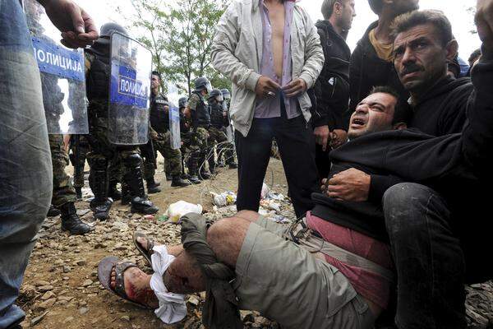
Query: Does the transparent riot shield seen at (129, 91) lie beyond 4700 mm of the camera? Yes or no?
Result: No
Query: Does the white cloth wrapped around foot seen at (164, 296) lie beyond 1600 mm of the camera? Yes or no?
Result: No
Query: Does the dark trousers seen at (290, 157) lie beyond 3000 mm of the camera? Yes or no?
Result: No
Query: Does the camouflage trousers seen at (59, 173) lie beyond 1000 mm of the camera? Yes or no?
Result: Yes
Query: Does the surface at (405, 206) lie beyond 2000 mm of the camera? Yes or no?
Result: No
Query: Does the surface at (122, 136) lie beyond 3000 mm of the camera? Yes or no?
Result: No
